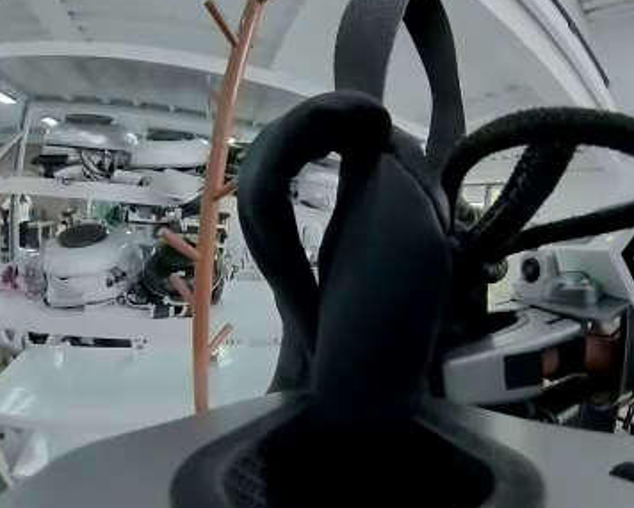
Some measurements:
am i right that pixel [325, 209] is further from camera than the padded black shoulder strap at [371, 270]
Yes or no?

yes

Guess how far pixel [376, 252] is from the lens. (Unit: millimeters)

77

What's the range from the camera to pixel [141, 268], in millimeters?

1090

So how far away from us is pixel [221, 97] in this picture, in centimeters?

46.1

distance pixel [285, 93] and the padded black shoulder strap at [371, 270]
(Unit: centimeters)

105.3

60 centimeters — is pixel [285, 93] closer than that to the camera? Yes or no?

no

